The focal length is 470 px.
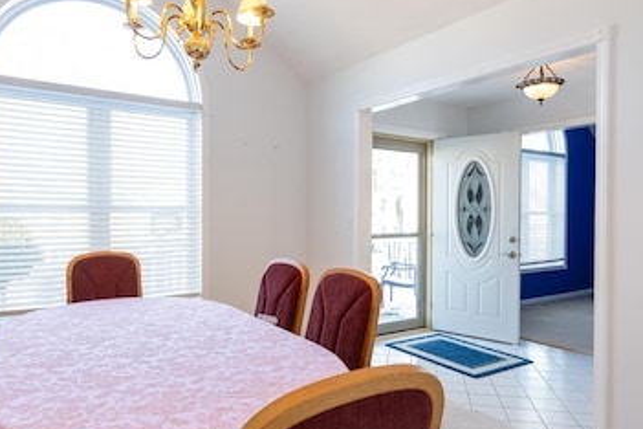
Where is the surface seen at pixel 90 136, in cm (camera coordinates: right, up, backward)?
(-167, 56, -348)

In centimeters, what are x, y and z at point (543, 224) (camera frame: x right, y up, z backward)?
(316, -15, -659)

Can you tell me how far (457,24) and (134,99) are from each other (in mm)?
2377

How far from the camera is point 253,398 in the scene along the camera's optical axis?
49.9 inches

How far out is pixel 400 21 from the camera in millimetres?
3243

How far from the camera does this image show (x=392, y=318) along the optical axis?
16.8 ft

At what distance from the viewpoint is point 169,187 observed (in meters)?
3.82

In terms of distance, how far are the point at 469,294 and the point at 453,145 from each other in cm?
156

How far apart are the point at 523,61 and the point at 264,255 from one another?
8.49 ft

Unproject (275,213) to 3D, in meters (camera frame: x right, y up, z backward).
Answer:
(-0.40, 0.00, -4.26)

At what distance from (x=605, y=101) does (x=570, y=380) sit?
233cm

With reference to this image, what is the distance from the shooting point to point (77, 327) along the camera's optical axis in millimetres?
2022

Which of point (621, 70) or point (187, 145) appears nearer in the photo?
point (621, 70)

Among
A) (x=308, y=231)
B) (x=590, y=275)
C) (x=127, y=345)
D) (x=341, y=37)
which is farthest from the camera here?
(x=590, y=275)

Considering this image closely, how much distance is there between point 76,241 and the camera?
11.3 ft

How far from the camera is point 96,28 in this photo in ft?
11.7

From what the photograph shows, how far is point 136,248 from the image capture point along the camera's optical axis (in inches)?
145

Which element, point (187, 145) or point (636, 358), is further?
point (187, 145)

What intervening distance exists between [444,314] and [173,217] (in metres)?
2.96

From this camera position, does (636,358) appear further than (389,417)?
Yes

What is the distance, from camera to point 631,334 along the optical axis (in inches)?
84.8

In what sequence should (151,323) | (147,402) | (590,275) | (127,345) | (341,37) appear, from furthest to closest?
(590,275), (341,37), (151,323), (127,345), (147,402)

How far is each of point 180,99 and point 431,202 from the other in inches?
113
